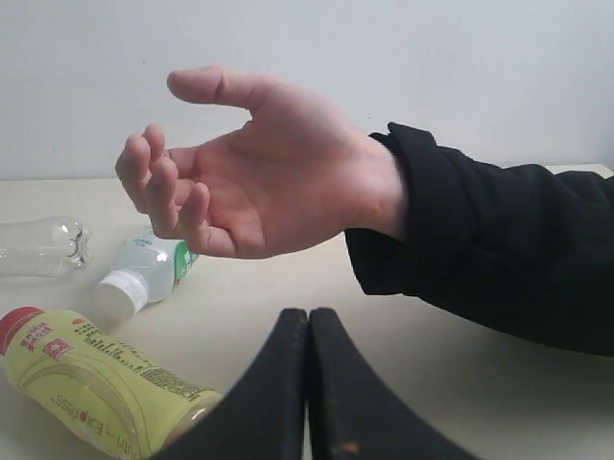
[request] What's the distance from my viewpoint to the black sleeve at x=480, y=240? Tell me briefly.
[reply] Roughly 257 mm.
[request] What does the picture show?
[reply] A hand in a black sleeve reaches over a pale table with three bottles lying on it.
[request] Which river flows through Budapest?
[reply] The Danube flows through Budapest.
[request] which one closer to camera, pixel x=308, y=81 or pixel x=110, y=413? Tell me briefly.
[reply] Should be pixel x=110, y=413.
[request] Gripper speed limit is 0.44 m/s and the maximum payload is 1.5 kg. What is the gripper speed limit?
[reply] The gripper speed limit is 0.44 m/s.
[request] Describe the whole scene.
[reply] An open hand in a black sleeve comes in from the right above a light tabletop. On the left lie a yellow-green bottle with a red cap, a clear bottle with a green label and white cap, and another clear bottle. A plain pale wall is behind the table, and a dark narrow shape rises from the bottom edge.
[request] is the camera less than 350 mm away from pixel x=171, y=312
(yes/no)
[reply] no
